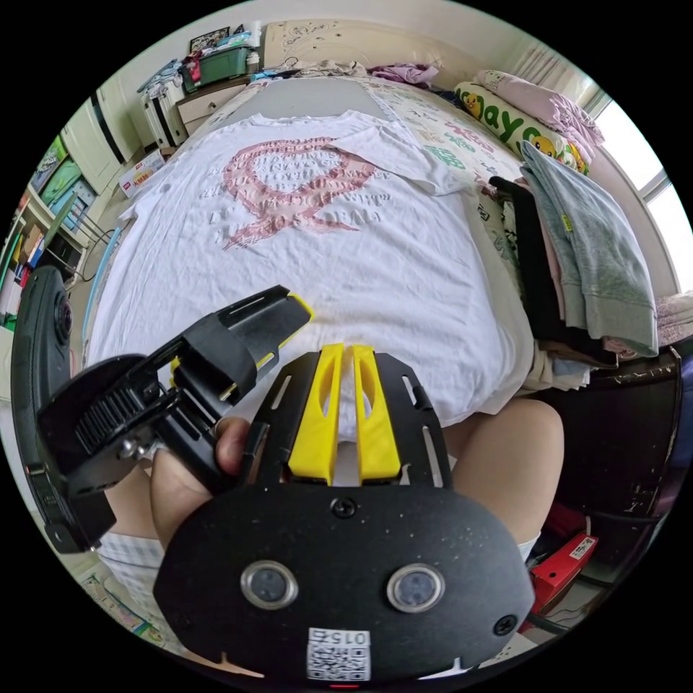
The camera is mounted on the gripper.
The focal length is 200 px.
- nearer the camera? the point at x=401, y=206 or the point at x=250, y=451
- the point at x=250, y=451
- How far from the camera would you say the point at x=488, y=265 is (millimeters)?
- approximately 246 millimetres
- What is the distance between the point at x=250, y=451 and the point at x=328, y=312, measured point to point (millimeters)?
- approximately 146 millimetres
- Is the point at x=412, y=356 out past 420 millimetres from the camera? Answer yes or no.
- no
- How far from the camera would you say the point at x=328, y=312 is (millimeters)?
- approximately 188 millimetres
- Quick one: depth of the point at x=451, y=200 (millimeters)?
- approximately 253 millimetres
